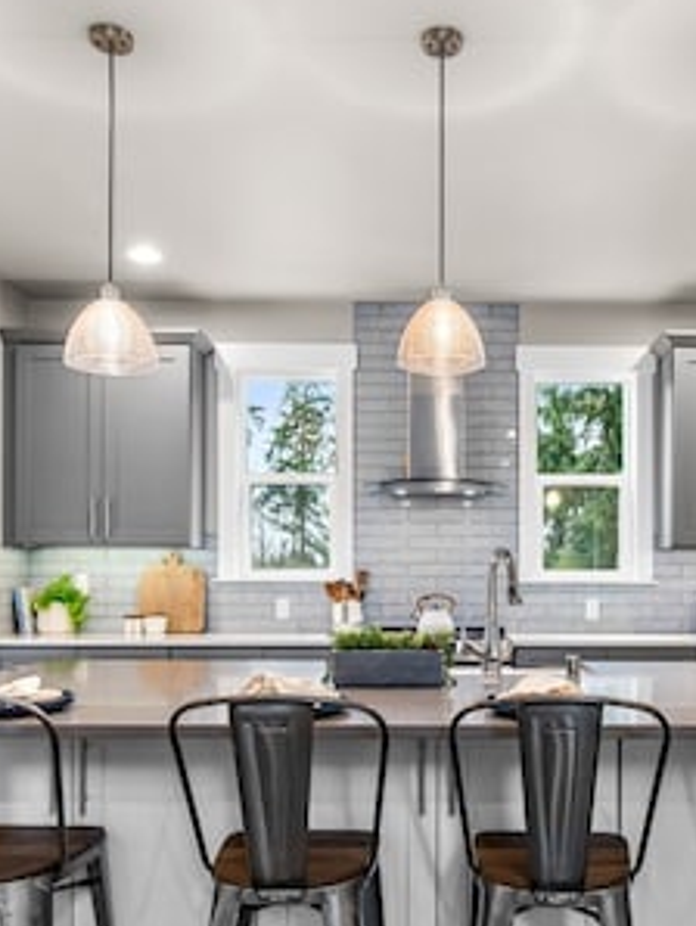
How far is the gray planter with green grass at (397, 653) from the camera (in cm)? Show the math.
Opposite edges: (327, 660), (450, 660)
Actual span ~ 33.7 cm
Apparent span = 450 - 327 = 123 px
Focal length ~ 1000 px
Distance from the camera = focal length * actual span / apparent span = 1000 * 33.7 / 123 = 274.0 cm
